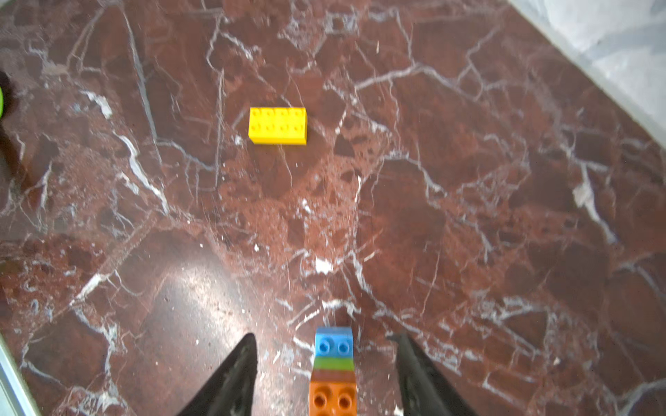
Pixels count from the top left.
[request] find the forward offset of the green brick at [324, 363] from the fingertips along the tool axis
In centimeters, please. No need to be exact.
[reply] ~5 centimeters
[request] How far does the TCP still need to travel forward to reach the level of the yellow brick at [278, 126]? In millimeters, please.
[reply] ~213 millimeters
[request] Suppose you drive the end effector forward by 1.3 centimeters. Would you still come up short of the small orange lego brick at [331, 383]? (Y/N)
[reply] Y
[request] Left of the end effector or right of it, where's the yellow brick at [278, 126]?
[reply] left
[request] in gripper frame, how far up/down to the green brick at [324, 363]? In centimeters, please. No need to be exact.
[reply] down: 9 centimeters
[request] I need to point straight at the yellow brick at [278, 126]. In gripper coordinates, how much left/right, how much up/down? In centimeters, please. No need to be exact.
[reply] left: 5 centimeters / up: 5 centimeters
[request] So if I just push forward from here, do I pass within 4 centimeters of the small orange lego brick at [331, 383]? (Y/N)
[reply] N
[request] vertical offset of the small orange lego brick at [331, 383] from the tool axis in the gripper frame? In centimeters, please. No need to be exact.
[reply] down: 8 centimeters
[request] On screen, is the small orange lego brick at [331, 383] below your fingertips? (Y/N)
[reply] Y
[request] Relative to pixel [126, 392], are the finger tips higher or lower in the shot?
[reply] higher
